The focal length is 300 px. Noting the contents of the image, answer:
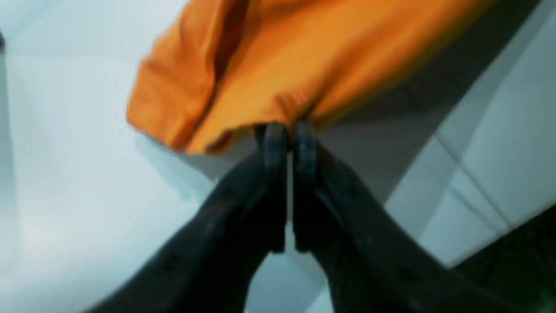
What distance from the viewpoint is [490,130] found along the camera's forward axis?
253 mm

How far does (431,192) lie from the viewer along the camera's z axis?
262mm

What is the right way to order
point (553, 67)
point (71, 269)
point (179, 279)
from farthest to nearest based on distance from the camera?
point (71, 269) > point (553, 67) > point (179, 279)

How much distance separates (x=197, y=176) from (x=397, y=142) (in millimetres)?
202

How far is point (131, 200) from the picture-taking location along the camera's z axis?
337 mm

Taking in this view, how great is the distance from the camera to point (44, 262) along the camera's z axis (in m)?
0.355

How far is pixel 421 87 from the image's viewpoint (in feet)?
0.877

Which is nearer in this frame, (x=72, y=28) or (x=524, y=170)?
(x=524, y=170)

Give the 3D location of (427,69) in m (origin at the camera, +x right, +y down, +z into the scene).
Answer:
(0.136, -0.078, 0.267)

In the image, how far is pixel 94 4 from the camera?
360 millimetres

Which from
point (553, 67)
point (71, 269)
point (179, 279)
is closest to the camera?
point (179, 279)

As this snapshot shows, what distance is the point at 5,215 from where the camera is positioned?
37.3 centimetres

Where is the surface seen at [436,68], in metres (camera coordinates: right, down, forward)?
(0.142, -0.079, 0.265)

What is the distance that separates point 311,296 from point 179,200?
0.166 metres

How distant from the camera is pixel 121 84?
34.7 cm

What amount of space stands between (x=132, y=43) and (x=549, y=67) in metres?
0.408

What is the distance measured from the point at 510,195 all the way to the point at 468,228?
0.045 m

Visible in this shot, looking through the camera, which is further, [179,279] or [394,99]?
[394,99]

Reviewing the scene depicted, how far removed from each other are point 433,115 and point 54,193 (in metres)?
0.420

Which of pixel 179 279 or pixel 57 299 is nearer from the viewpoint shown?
pixel 179 279

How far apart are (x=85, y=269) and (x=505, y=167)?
1.439 feet

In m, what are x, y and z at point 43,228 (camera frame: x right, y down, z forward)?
(-0.272, 0.084, 0.360)

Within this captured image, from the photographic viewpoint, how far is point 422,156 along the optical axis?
26.5cm
